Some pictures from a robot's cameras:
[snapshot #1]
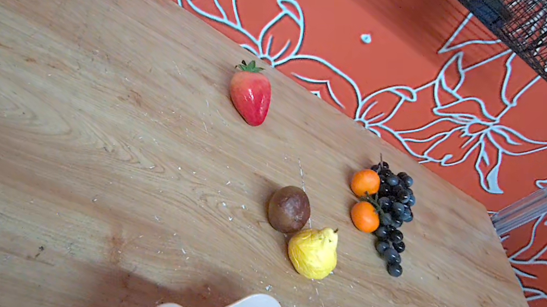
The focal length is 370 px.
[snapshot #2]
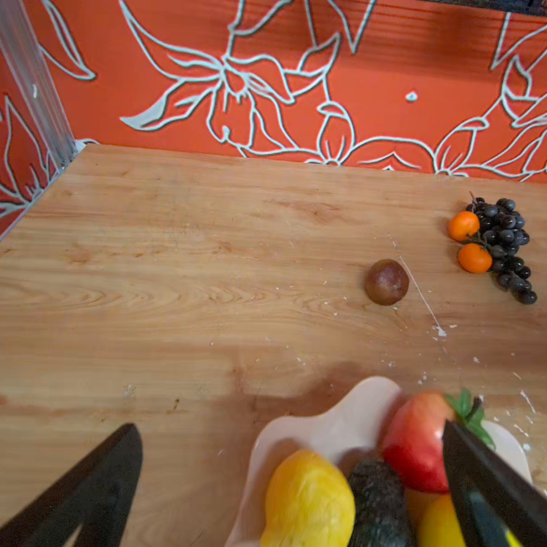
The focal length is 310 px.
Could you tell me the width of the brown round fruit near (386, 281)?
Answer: Maybe 5.4 cm.
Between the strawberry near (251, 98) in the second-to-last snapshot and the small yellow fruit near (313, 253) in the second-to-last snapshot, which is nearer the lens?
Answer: The small yellow fruit is closer.
